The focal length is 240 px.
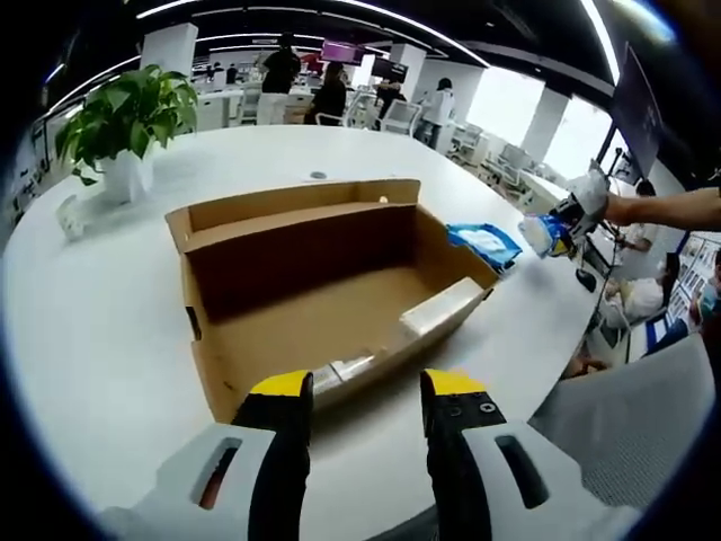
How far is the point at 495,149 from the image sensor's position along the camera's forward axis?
3.702 metres

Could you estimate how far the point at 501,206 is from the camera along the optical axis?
0.696m

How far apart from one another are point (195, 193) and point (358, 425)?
0.492m

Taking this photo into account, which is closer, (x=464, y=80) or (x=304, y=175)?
(x=304, y=175)

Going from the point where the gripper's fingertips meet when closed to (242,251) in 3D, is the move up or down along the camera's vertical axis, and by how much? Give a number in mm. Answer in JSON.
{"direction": "up", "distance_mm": 67}

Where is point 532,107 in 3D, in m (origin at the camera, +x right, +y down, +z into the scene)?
(3.291, -3.264, 3.124)

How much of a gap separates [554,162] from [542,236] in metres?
4.694

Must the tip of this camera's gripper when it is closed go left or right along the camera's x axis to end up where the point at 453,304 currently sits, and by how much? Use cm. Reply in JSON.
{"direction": "right", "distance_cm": 8.6}

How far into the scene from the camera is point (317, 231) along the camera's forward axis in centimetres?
24.6

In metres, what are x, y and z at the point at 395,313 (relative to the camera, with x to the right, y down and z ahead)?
(0.032, 0.054, 0.282)

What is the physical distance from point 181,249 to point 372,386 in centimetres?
22.1

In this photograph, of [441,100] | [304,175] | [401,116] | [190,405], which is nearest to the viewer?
[190,405]

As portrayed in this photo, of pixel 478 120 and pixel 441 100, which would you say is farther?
pixel 478 120

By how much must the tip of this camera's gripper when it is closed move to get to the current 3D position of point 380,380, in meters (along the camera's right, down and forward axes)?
(0.013, 0.061, 0.097)

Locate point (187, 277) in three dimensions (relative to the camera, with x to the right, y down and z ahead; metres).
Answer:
(-0.145, 0.007, 0.149)

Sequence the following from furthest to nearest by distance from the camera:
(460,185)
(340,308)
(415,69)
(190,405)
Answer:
(415,69) → (460,185) → (340,308) → (190,405)

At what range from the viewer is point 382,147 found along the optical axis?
82.8 centimetres

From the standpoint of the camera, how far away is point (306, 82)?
3929 millimetres

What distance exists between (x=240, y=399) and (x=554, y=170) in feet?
16.923

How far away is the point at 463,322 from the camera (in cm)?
30.0

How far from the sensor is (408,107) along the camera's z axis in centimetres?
253.8

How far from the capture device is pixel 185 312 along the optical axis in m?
0.210

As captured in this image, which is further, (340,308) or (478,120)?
(478,120)

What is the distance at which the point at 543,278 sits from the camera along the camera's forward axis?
1.445 feet

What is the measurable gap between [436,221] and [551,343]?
0.293 metres

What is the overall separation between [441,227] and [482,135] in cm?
469.4

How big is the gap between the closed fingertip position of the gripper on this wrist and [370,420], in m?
0.111
